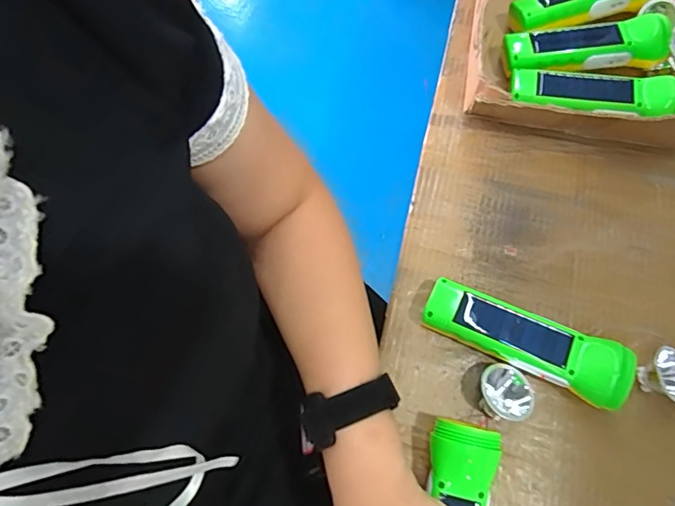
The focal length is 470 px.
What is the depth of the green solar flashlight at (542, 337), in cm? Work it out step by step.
Edges: (431, 291), (633, 386)
Physical size ≈ 18.4 cm
Size in the image = √((633 − 431)² + (386 − 291)²) = 223 px
Distance from the camera = focal length × physical size / size in the image = 470 × 18.4 / 223 = 38.8 cm
